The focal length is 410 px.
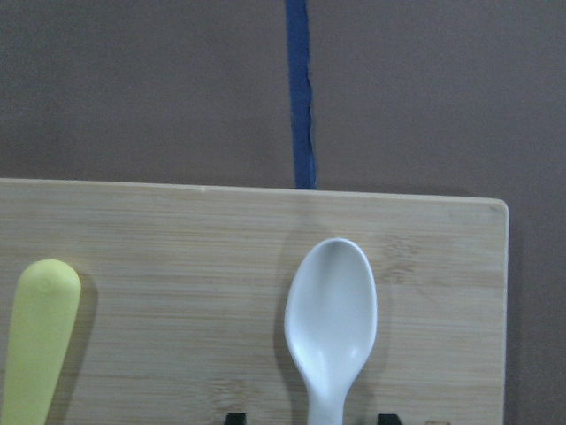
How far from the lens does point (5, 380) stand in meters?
0.148

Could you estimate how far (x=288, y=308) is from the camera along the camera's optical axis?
0.495 feet

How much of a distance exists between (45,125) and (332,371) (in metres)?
0.153

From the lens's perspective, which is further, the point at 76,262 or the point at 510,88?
the point at 510,88

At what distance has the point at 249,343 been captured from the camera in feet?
0.513

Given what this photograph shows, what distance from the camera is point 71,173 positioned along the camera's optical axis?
6.81 inches

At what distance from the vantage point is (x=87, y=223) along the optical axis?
0.157m

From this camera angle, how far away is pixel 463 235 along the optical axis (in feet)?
0.522

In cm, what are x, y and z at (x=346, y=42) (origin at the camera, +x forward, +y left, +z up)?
(17.6, -2.7, 7.4)

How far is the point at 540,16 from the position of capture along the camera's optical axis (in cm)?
17.7

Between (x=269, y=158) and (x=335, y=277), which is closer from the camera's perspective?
(x=335, y=277)

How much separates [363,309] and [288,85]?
9.7 centimetres

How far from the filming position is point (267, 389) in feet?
0.511

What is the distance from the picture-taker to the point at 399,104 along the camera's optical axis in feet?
0.576

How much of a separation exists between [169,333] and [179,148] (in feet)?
0.247

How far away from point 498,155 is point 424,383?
3.90 inches

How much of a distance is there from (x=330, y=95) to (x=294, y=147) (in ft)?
0.089

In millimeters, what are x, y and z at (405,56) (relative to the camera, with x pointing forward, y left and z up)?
(176, -52, 68)

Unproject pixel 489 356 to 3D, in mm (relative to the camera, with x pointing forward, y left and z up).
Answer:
(158, -79, -54)
